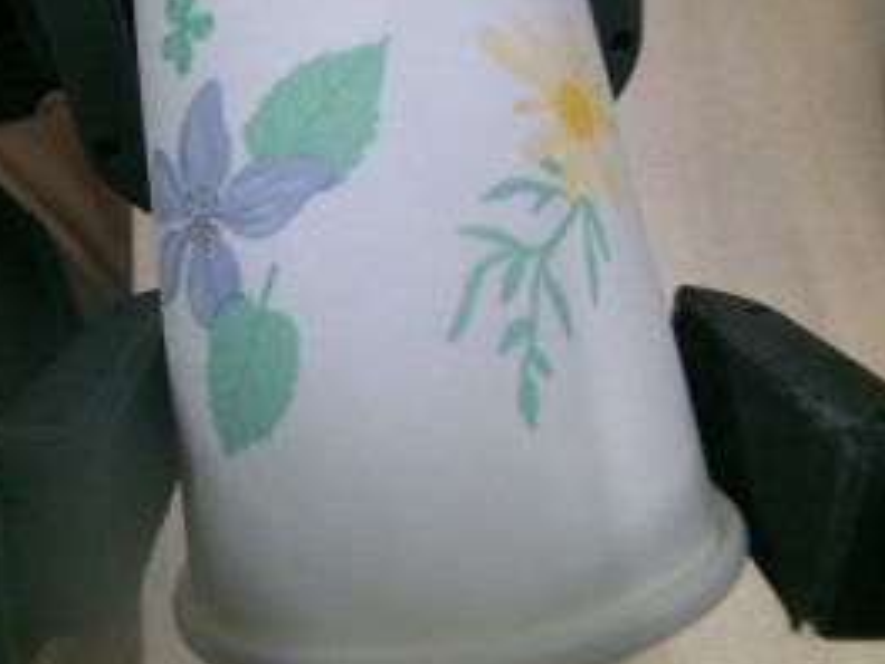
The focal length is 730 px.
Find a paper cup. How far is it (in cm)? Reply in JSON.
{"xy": [467, 528], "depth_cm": 5.4}
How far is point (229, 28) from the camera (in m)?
0.06
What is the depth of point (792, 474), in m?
0.07
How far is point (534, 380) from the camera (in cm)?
5.6
